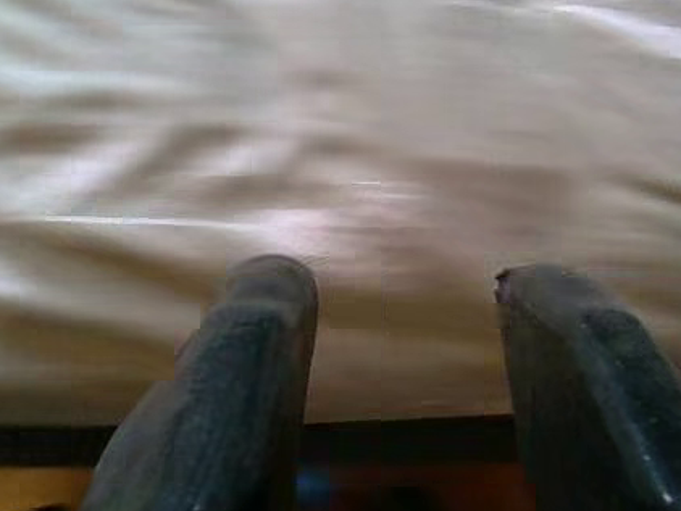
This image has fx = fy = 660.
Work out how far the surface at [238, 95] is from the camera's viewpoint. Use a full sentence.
The surface at [238, 95] has a depth from the camera of 282 mm.
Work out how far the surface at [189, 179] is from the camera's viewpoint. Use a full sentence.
The surface at [189, 179] has a depth from the camera of 273 mm.
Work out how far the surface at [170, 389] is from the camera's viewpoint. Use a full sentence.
The surface at [170, 389] has a depth from the camera of 65 mm.
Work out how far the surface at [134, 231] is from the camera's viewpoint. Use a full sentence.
The surface at [134, 231] has a depth from the camera of 268 mm.
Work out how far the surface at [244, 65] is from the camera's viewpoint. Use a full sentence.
The surface at [244, 65] has a depth from the camera of 287 mm.
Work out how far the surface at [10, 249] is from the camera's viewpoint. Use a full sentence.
The surface at [10, 249] has a depth from the camera of 269 mm.
